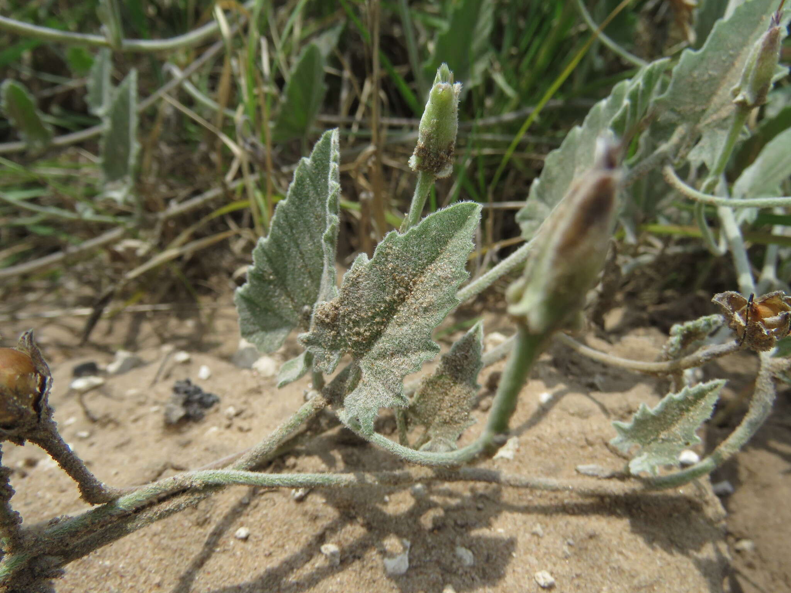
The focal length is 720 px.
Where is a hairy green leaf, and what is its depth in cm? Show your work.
Location: (393, 308)
Edge pixels: (344, 403), (463, 202)
Size in the image = √((463 - 344)² + (403 - 202)²) = 234 px
Real size ≈ 3.0 cm
Distance from the camera = focal length · real size / size in the image = 720 · 3.0 / 234 = 9.2 cm
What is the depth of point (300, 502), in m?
0.11
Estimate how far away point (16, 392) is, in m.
0.08
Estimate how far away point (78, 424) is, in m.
0.13
